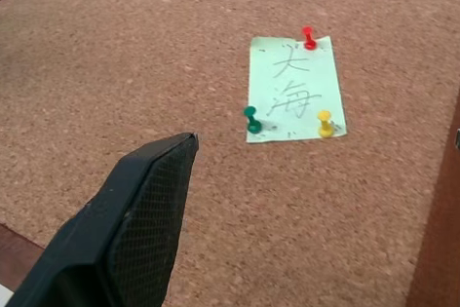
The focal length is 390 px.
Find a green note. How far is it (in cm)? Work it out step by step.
Position in the image: (294, 89)
Opposite edges: (248, 90), (339, 85)
Apparent size = sqrt((339 - 248)^2 + (90 - 85)^2) = 91 px
Actual size ≈ 5.0 cm
Distance from the camera = focal length * actual size / apparent size = 390 * 5.0 / 91 = 21.4 cm
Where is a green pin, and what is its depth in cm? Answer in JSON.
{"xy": [252, 120], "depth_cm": 19.3}
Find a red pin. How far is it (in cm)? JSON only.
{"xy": [309, 37], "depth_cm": 23.1}
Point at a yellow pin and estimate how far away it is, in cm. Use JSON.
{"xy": [324, 124], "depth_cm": 18.3}
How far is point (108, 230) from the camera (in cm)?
6.1
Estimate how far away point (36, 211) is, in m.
0.176
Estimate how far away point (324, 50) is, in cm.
23.2
